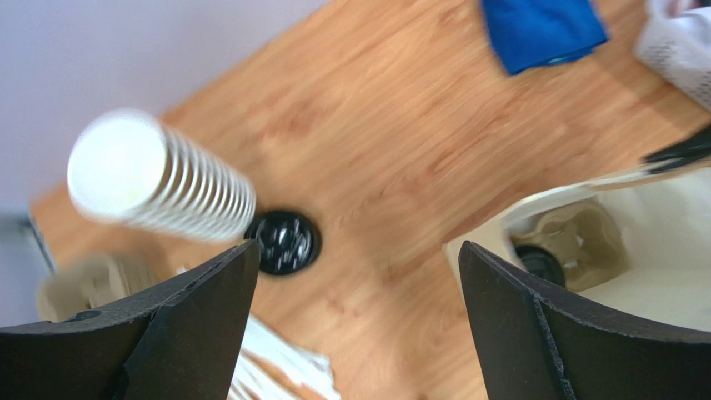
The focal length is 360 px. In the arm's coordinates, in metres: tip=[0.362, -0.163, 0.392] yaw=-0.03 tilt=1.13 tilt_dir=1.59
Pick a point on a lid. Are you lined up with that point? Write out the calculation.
Lid: pixel (285, 232)
Where the gripper would land if lowered vertically: (385, 282)
Gap right in the picture ≈ -0.125 m
Gap up in the picture ≈ 0.058 m
Picture right, in the arm's axes = (cos(yaw), sin(yaw)) = (cos(-0.03), sin(-0.03)) = (1.000, -0.030)
Picture up, in the arm's axes = (-sin(yaw), cos(yaw)) = (0.030, 1.000)
Move = gap right × picture right + gap up × picture up = -0.125 × (1.000, -0.030) + 0.058 × (0.030, 1.000) = (-0.123, 0.062) m
New position = tip + move = (0.362, -0.163) + (-0.123, 0.062) = (0.239, -0.101) m
Distance to move = √((-0.123)² + 0.062²) = 0.138 m
Lined up (within 0.02 m)? 0.138 ≥ 0.02, so no
